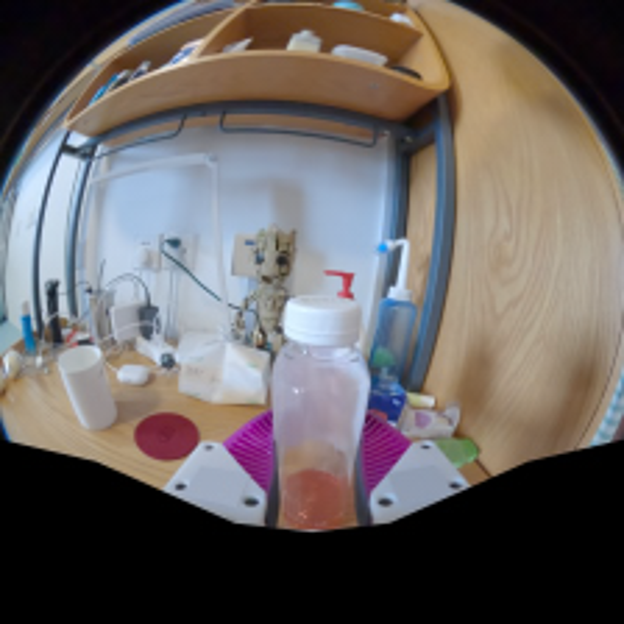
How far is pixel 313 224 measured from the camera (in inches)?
19.33

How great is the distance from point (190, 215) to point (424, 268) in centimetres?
48.6

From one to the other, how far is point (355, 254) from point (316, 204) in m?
0.137

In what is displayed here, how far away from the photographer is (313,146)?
17.68 inches

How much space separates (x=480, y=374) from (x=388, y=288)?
0.932 feet

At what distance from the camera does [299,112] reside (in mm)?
320

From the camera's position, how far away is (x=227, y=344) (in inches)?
13.00

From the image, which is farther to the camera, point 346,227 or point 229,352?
point 346,227

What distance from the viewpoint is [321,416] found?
9.4 cm

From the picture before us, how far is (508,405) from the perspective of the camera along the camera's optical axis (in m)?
0.190

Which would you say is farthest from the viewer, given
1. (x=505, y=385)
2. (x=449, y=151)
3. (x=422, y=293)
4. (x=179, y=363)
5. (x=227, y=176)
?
(x=227, y=176)

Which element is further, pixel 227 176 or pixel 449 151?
pixel 227 176

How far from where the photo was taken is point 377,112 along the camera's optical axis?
324mm

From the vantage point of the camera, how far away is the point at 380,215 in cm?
50.2

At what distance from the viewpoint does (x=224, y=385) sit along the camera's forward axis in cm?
31.0

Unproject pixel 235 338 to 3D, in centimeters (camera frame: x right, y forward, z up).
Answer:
(-13.8, 41.9, -4.9)

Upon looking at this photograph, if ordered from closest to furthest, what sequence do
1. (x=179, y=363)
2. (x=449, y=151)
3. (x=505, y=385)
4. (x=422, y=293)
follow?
(x=505, y=385)
(x=449, y=151)
(x=179, y=363)
(x=422, y=293)

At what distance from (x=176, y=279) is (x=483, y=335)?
573mm

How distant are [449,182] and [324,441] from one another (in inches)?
14.98

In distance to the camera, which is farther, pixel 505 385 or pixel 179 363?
pixel 179 363

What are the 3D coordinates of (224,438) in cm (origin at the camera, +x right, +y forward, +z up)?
(-10.4, 24.5, -15.0)

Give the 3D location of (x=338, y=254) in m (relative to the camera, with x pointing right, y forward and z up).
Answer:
(0.055, 0.512, 0.121)

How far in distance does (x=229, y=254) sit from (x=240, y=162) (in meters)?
0.207
